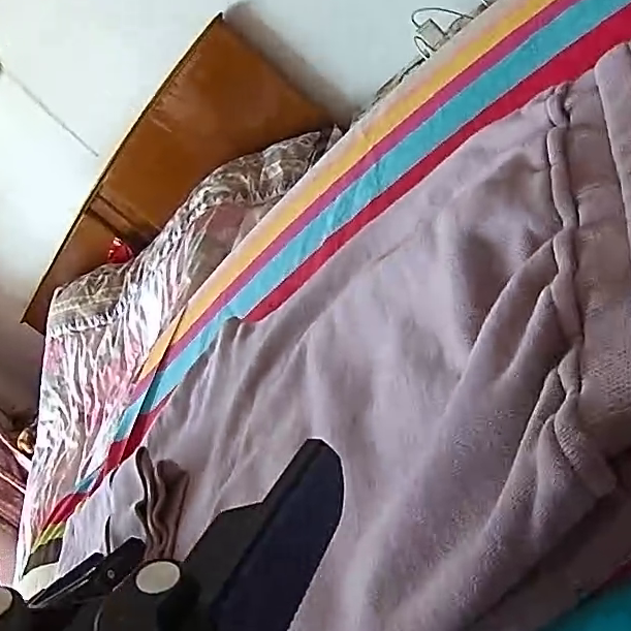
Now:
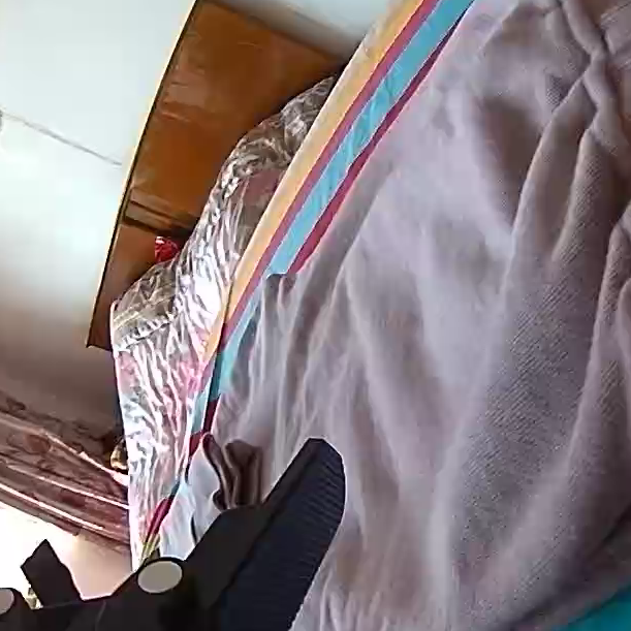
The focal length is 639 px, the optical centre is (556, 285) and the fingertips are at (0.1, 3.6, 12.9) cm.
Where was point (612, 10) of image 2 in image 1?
[589, 187]
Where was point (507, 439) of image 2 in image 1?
[434, 511]
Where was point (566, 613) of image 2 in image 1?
out of view
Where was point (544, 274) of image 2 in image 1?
[489, 394]
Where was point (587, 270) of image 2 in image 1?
[522, 399]
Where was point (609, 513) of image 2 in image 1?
[501, 586]
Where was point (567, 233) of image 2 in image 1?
[513, 367]
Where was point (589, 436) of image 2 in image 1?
[501, 522]
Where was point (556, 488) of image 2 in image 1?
[466, 557]
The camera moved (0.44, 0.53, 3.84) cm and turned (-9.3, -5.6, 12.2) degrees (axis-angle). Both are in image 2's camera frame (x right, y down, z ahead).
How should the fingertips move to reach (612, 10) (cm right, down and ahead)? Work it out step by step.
Match in image 1: (589, 187)
Lens distortion: too large to triangulate
Depth ≈ 15.9 cm
Right of the camera ≈ 1.5 cm
Down from the camera ≈ -7.3 cm
Offset = (right, down, depth) - fingertips = (1.5, -7.3, 15.9) - (0.1, 3.6, 12.9) = (1.4, -10.9, 3.0) cm
If I closed now, would that point be between the fingertips? no
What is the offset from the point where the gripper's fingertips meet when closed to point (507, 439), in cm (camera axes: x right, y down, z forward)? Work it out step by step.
Match in image 1: (434, 511)
Lens distortion: too large to triangulate
Depth ≈ 13.9 cm
Right of the camera = (x - centre x) × depth / focal length = (507 - 556) × 13.9 / 639 = -1.1 cm
Down from the camera = (y - centre y) × depth / focal length = (439 - 285) × 13.9 / 639 = 3.3 cm
Offset = (right, down, depth) - fingertips = (-1.1, 3.3, 13.9) - (0.1, 3.6, 12.9) = (-1.2, -0.3, 1.0) cm
If I closed now, would that point be between the fingertips? maybe
